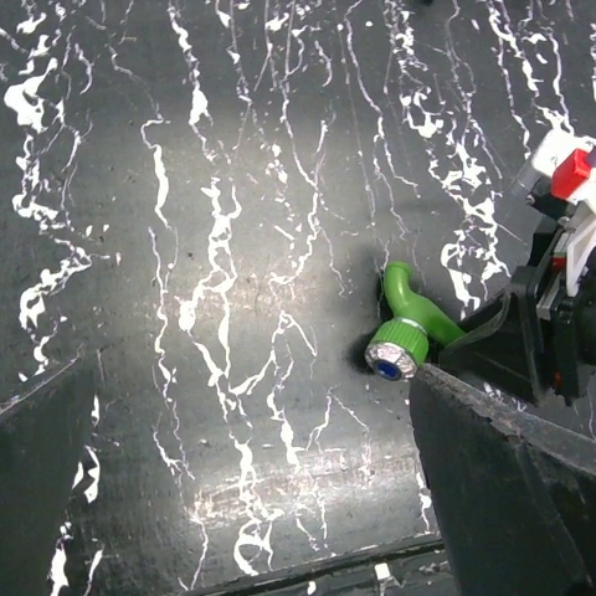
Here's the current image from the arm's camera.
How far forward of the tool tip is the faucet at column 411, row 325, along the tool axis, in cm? About 15.1 cm along the axis.
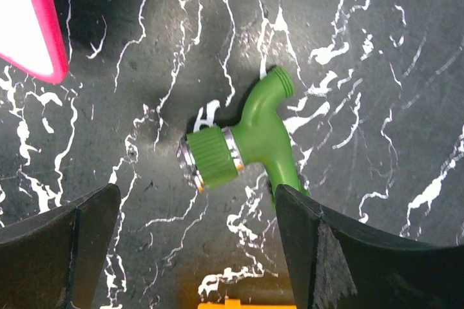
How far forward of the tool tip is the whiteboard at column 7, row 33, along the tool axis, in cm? About 4.0 cm along the axis.
